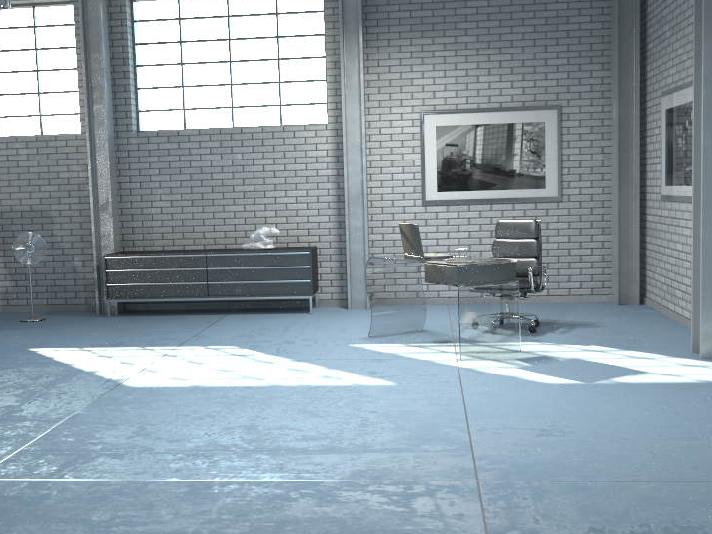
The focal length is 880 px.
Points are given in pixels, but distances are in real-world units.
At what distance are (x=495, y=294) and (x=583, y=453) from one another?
2551mm

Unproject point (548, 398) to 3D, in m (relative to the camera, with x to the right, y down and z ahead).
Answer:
(1.16, 0.80, 5.35)

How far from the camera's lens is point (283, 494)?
3782 mm

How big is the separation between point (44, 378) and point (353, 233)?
402cm

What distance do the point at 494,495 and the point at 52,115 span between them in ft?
26.1

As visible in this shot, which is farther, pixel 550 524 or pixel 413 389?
pixel 413 389

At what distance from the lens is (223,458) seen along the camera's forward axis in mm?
4322

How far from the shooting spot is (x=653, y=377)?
583cm

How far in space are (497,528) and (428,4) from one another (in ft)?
23.3

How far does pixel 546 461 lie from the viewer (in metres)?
4.16

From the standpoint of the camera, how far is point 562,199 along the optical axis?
9.45 m

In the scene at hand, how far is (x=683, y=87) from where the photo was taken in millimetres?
7669

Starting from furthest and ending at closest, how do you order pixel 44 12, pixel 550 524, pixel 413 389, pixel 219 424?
pixel 44 12 > pixel 413 389 > pixel 219 424 > pixel 550 524

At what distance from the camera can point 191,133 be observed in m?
9.71

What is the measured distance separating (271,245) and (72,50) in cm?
327

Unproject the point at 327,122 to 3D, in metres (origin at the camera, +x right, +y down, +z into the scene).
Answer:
(-0.32, -1.60, 9.73)

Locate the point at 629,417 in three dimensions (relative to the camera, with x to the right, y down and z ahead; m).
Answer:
(1.51, 0.83, 4.88)

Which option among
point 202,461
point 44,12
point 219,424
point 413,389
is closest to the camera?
point 202,461

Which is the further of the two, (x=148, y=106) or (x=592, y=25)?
(x=148, y=106)

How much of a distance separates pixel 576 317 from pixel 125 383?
4.46 meters

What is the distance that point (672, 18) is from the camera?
26.4 feet

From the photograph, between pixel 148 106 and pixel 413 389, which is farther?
pixel 148 106

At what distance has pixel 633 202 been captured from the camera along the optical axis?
919cm
